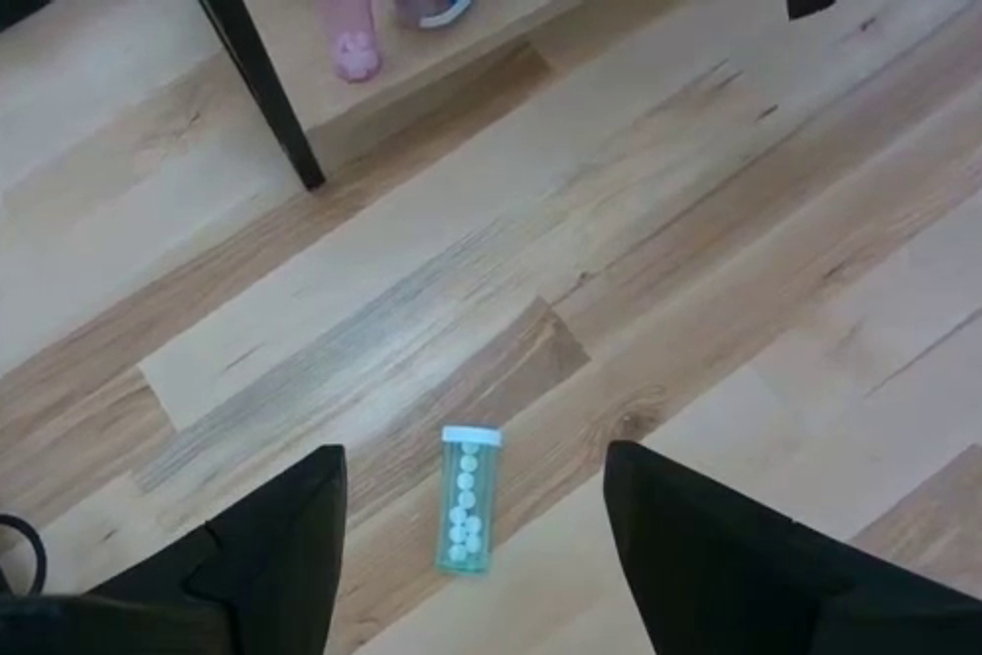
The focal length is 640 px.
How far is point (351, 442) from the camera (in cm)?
30.8
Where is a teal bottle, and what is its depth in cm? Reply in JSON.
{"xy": [464, 519], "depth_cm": 28.5}
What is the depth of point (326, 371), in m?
0.317
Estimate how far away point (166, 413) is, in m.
0.317
